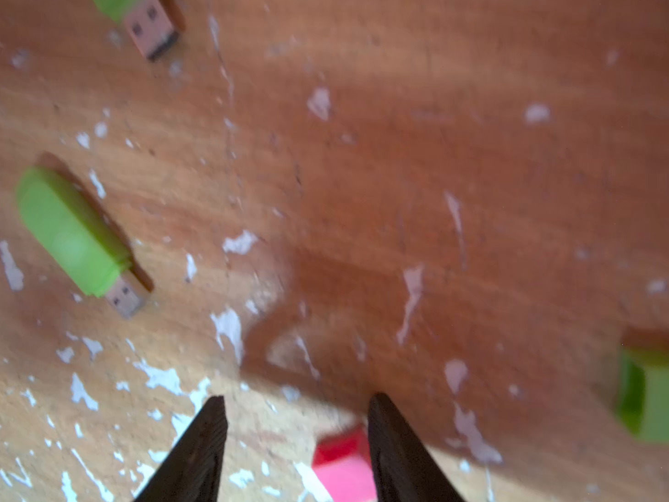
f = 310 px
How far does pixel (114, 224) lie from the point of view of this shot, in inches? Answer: approx. 3.9 in
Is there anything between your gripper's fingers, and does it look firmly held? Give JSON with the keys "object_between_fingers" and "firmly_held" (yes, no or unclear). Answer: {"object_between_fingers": "small pink object", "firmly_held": "unclear"}
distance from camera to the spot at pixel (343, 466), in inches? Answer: approx. 4.1 in
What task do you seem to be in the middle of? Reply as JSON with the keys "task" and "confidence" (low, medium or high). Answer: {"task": "picking up or placing a small pink object on a table", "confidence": "medium"}
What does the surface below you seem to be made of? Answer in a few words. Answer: Wood with worn, pale patches
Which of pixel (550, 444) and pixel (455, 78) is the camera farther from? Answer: pixel (550, 444)
